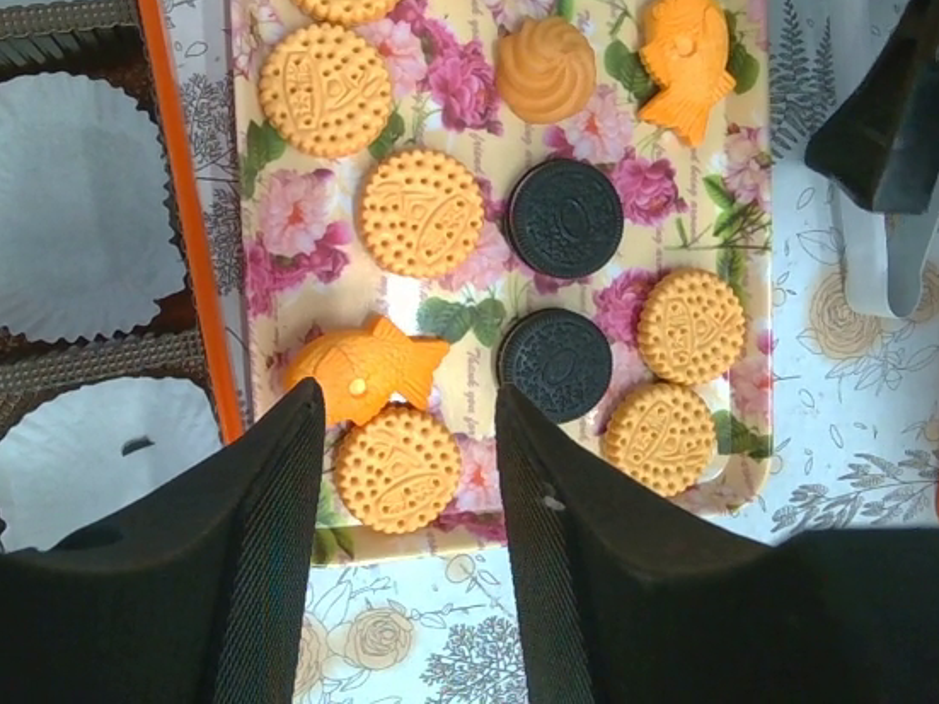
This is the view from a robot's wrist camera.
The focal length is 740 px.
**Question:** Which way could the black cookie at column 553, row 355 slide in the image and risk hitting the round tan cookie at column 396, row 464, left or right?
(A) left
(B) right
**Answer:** A

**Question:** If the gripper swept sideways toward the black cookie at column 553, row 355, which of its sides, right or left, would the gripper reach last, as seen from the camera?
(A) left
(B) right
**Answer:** B

